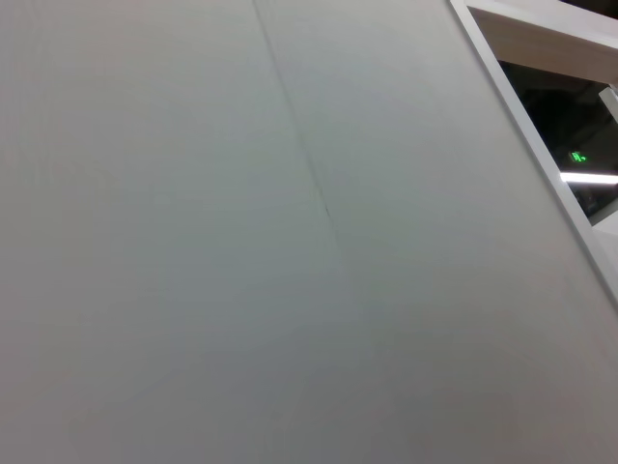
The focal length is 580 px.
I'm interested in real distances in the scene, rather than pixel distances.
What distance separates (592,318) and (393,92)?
51.5 centimetres

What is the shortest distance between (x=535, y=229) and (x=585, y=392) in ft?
0.946

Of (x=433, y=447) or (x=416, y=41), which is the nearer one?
(x=433, y=447)

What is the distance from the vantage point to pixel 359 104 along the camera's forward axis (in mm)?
962

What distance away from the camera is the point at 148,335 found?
608mm

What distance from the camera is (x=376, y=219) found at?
854 millimetres

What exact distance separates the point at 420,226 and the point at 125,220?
444 mm

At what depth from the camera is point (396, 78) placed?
1051 millimetres

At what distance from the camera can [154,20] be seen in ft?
2.696

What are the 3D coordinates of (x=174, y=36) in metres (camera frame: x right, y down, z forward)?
(-0.198, -0.276, 0.826)

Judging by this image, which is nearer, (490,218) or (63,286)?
(63,286)

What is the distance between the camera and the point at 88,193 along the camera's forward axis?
25.53 inches

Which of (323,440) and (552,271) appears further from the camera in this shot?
(552,271)

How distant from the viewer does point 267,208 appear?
763mm

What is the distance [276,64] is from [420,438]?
1.892 feet

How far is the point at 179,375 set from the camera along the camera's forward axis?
604mm

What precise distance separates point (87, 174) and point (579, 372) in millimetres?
768

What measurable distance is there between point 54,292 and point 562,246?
84.8 centimetres

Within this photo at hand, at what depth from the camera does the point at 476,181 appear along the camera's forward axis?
1.025 metres

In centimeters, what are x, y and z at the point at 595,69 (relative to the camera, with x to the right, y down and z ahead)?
(82.9, -48.7, 175.1)

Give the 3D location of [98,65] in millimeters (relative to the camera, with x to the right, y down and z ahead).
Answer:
(-271, -210, 736)
